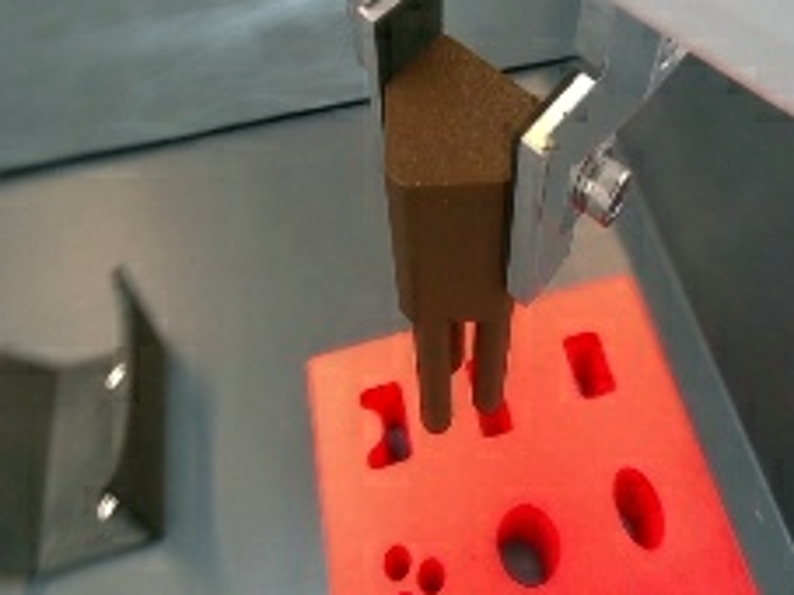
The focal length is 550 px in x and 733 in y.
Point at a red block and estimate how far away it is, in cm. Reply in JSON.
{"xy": [571, 551], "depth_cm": 30.9}
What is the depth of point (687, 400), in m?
0.40
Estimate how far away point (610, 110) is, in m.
0.11
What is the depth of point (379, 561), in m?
0.31
